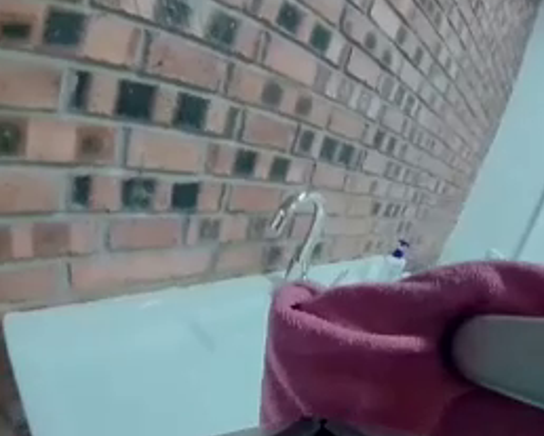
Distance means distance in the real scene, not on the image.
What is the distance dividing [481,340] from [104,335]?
46.3cm

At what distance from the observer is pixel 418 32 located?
681mm

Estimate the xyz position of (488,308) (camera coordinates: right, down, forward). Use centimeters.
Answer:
(7.6, 3.0, 9.3)

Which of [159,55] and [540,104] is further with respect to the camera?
[540,104]

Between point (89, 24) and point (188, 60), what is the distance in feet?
0.419

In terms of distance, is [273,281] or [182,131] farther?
[273,281]

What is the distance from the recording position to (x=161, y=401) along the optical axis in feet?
1.212

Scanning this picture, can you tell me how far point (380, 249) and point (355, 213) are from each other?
0.943 ft

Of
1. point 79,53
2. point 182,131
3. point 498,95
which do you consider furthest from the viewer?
point 498,95

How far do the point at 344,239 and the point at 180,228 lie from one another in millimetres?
489

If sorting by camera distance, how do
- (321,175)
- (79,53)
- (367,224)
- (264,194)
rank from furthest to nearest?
(367,224) > (321,175) > (264,194) > (79,53)

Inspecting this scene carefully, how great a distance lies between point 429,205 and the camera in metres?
1.181

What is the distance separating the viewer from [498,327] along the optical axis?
0.081 meters

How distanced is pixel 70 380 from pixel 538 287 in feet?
1.521

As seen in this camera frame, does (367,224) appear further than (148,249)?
Yes

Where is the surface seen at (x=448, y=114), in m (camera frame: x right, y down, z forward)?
(0.577, -0.367, 0.969)

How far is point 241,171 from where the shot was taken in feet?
1.746

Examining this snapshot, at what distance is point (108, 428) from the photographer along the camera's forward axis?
30.9 centimetres

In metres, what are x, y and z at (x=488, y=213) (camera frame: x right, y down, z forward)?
(1.142, -0.056, 1.474)

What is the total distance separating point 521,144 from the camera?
4.488ft

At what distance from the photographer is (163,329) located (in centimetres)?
46.7

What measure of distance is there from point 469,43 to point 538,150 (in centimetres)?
87.2

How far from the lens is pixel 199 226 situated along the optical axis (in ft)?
1.699
